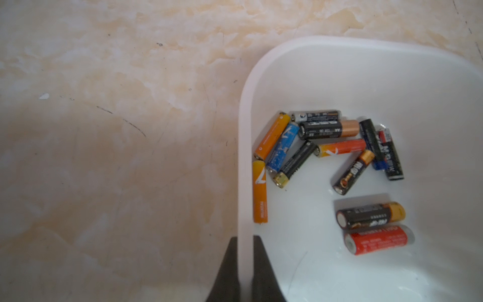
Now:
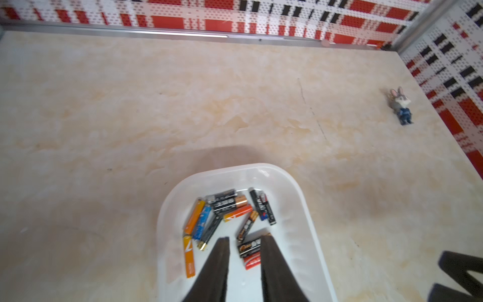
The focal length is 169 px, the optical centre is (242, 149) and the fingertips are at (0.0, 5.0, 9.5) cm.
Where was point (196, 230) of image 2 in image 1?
[275, 156]
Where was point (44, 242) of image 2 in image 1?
[69, 119]
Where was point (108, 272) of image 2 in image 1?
[147, 182]
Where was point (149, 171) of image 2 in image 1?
[213, 59]
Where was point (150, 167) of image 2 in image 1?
[215, 54]
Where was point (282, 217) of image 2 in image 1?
[414, 174]
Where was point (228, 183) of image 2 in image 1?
[331, 97]
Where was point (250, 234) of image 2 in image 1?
[358, 195]
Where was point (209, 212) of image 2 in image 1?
[296, 136]
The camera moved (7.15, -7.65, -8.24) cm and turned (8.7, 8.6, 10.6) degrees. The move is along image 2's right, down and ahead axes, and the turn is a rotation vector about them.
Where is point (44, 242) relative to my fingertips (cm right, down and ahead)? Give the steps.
In image 1: (69, 119)
Lens distortion: small, but non-square pixels can throw off triangulation
Depth by eye ≈ 19.4 cm
Right of the camera ≈ -22.8 cm
Down from the camera ≈ 10.1 cm
From the fingertips = (right, down, depth) − fingertips = (-22.8, 10.1, 19.4) − (0.0, 5.0, 9.5) = (-22.8, 5.1, 9.9) cm
Is that point where the fingertips would close? no
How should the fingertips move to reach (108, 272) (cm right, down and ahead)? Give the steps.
In image 1: (147, 182)
Lens distortion: small, but non-square pixels can throw off triangulation
Depth by eye ≈ 19.3 cm
Right of the camera ≈ -15.4 cm
Down from the camera ≈ 13.2 cm
From the fingertips = (right, down, depth) − fingertips = (-15.4, 13.2, 19.3) − (0.0, 5.0, 9.5) = (-15.4, 8.2, 9.8) cm
Is that point where the fingertips would close? no
